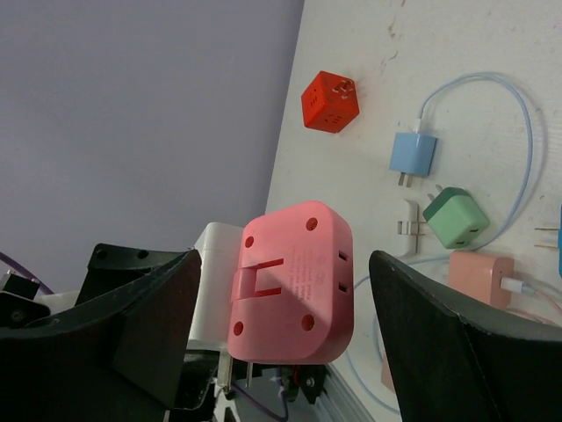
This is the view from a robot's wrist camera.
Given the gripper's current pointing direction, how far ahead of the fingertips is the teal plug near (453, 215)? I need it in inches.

4.6 inches

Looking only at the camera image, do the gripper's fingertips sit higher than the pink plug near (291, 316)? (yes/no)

yes

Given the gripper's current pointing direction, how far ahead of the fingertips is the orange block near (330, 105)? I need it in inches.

13.1 inches

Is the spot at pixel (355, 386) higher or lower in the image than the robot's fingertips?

lower

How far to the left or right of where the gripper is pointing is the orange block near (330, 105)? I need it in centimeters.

5.8 centimeters to the right

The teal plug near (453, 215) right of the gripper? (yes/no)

yes

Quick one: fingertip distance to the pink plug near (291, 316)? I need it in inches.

1.1 inches

